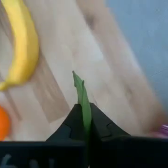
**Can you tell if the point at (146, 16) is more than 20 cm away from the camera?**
Yes

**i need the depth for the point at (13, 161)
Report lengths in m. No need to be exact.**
Around 0.03 m.

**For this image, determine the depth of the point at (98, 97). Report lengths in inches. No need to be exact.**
Estimated at 10 in.

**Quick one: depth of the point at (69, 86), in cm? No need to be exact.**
Maybe 26 cm.

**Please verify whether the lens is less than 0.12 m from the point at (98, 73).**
No

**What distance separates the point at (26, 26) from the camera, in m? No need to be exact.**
About 0.22 m from the camera.

